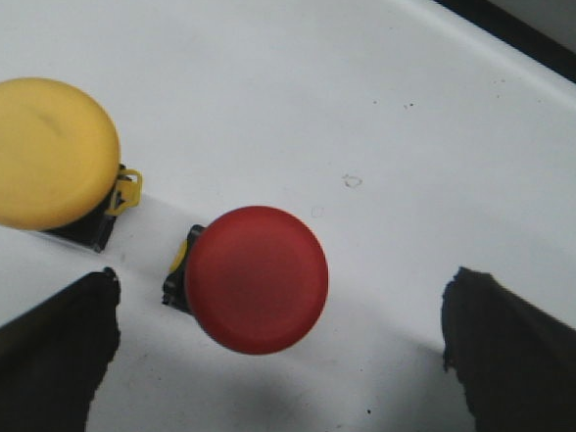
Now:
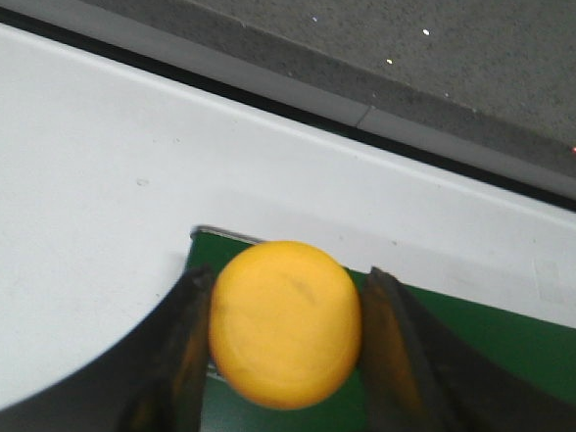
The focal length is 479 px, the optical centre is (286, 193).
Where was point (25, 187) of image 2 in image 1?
[168, 169]
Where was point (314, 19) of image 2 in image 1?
out of view
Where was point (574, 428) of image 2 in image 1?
on the gripper
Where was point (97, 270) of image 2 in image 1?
hidden
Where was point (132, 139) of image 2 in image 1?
[344, 98]
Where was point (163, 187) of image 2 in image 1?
[386, 198]
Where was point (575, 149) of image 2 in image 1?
out of view
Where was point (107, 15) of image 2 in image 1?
out of view
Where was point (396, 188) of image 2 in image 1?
out of view
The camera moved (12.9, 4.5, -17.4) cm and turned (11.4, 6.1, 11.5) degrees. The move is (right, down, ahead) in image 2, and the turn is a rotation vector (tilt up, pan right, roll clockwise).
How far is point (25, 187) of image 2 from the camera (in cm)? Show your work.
Same point in image 1: (168, 169)
Lens distortion: small
Corrected for the turn = (168, 169) rotated by (-11.4, -6.1, -11.5) degrees = (117, 296)
Shift in y = 296 - 187 = 109 px
Pixels from centre = 296 - 193 = 103 px
Depth = (focal length * move down - pixels from centre * move ahead) / shift = (479 * 4.5 - 103 * (-17.4)) / 109 = (2155.5 - (-1792.2)) / 109 = 3947.7 / 109 = 36.2 cm
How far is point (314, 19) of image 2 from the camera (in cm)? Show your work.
Same point in image 1: out of view, so can't triangulate
Depth: about 41.5 cm
